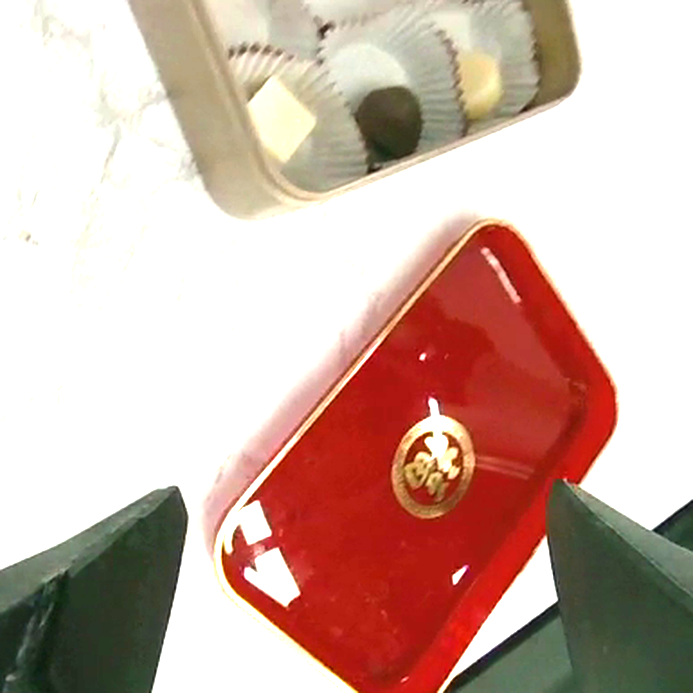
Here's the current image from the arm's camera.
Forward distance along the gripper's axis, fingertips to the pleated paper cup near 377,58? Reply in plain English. Roughly 246 millimeters.
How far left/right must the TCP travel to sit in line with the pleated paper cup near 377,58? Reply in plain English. 6 millimeters to the right.
